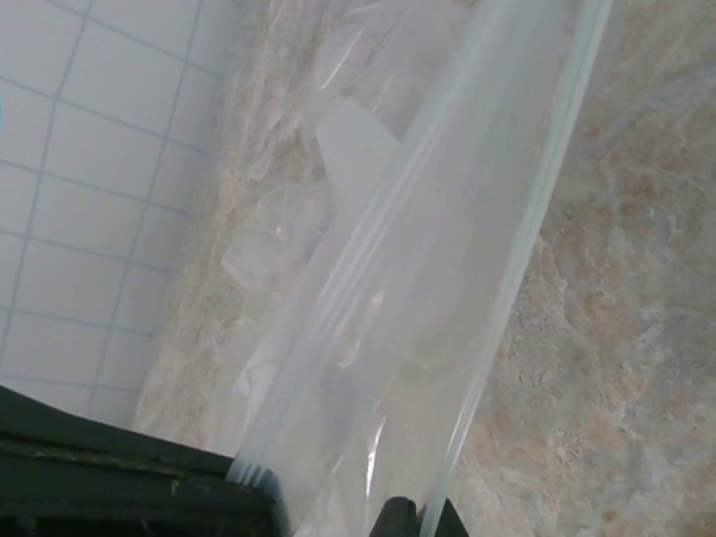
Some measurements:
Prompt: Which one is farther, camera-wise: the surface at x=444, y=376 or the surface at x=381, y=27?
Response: The surface at x=381, y=27

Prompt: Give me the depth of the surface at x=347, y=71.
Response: 17.0 inches

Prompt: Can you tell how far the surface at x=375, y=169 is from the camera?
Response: 14.6 inches

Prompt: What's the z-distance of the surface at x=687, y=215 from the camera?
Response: 8.3 inches

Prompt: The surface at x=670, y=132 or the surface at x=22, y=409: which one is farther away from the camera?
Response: The surface at x=670, y=132

